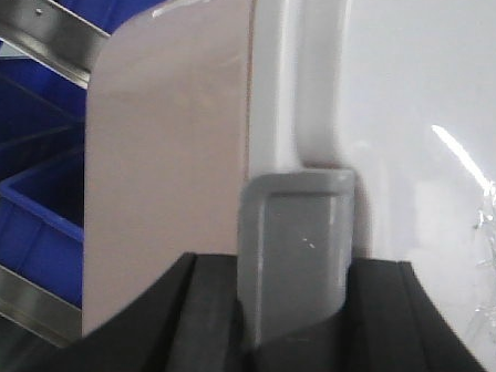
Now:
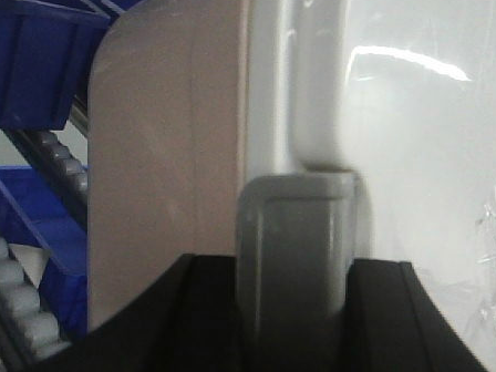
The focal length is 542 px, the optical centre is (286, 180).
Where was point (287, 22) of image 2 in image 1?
[289, 23]
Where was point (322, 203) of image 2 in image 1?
[323, 199]
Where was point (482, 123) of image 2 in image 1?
[480, 127]
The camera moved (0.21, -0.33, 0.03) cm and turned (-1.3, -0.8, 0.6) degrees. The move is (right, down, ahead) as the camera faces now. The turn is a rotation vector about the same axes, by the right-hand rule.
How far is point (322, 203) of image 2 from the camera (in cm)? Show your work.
Same point in image 1: (323, 199)
Lens distortion: small
With the camera's turn undone = (323, 199) rotated by (1.3, 0.8, -0.6) degrees = (331, 186)
Shift in y = 186 - 203 = -17 px
Pixels from centre = 186 - 180 = 6 px
Depth = (focal length * move down - pixels from centre * move ahead) / shift = (542 * (-0.33) - 6 * 0.03) / (-17) = (-178.86 - 0.18) / (-17) = -179.04 / (-17) = 10.5 cm
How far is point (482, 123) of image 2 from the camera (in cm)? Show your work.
Same point in image 1: (480, 127)
Lens distortion: small
With the camera's turn undone = (480, 127) rotated by (1.3, 0.8, -0.6) degrees = (488, 112)
Shift in y = 112 - 123 = -11 px
Pixels from centre = 112 - 180 = -68 px
Depth = (focal length * move down - pixels from centre * move ahead) / shift = (542 * (-0.33) - (-68) * 0.03) / (-11) = (-178.86 - (-2.04)) / (-11) = -176.82 / (-11) = 16.1 cm
